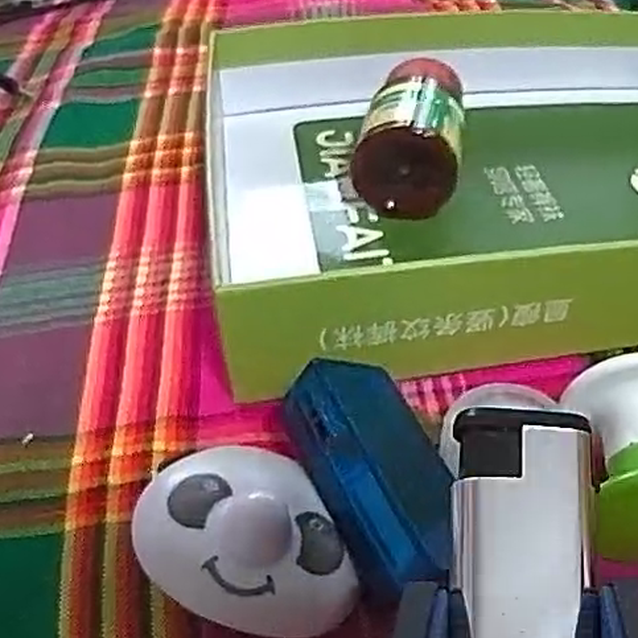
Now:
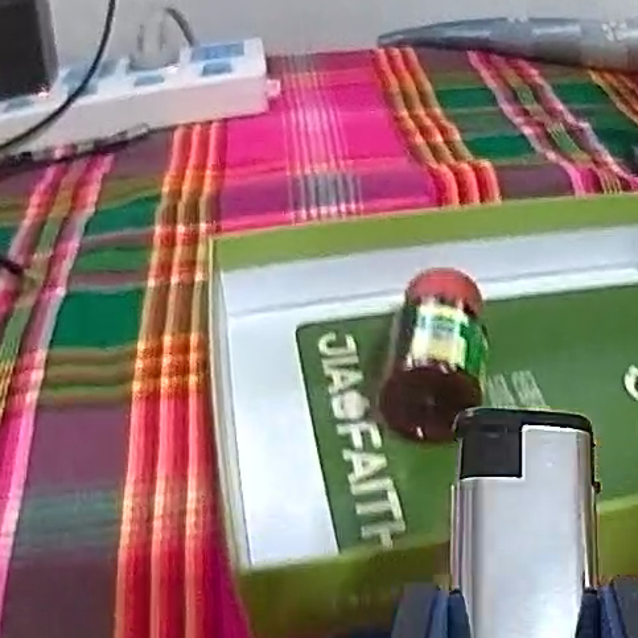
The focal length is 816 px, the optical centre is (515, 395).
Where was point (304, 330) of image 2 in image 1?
[302, 127]
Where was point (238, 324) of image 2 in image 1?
[234, 122]
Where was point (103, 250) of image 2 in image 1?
[100, 69]
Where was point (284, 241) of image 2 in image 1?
[283, 41]
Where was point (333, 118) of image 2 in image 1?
out of view
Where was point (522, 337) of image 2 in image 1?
[525, 138]
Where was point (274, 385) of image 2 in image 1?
[269, 172]
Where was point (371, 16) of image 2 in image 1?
out of view
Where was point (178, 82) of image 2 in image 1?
out of view
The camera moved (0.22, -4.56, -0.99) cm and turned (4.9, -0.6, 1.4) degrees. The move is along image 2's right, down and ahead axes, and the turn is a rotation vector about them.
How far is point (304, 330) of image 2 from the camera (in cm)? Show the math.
In image 1: (302, 127)
Lens distortion: too large to triangulate
Estimated depth ≈ 28.7 cm
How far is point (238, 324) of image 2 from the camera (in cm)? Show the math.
In image 1: (234, 122)
Lens distortion: too large to triangulate
Estimated depth ≈ 28.6 cm
